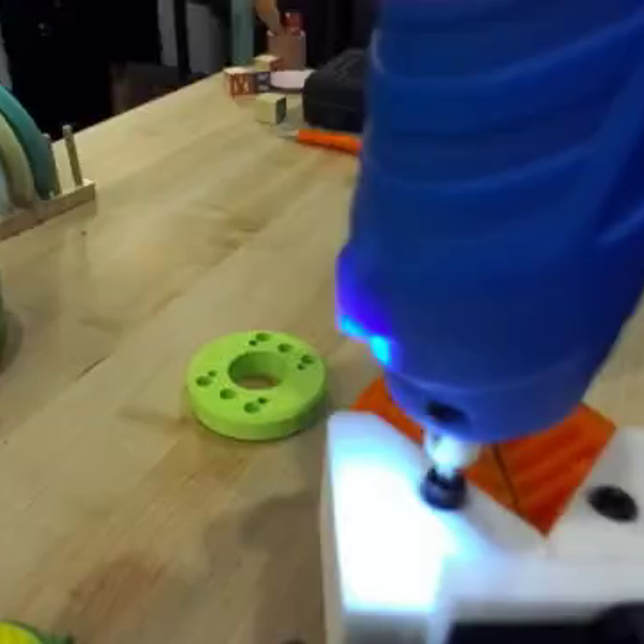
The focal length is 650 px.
> I need the width of the green disc at (256, 372). (in inches)
about 3.3 inches
> What depth does the camera see the green disc at (256, 372) at? (in inches)
about 16.9 inches
